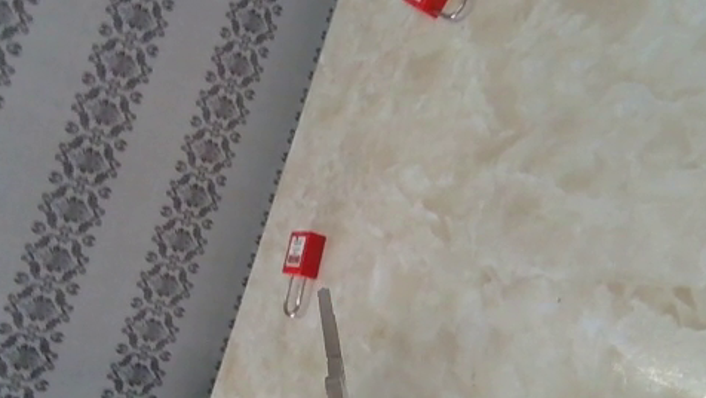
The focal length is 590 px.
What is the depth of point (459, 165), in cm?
45.9
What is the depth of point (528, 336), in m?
0.363
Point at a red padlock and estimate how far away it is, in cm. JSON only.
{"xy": [304, 248], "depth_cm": 58.1}
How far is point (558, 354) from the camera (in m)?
0.342
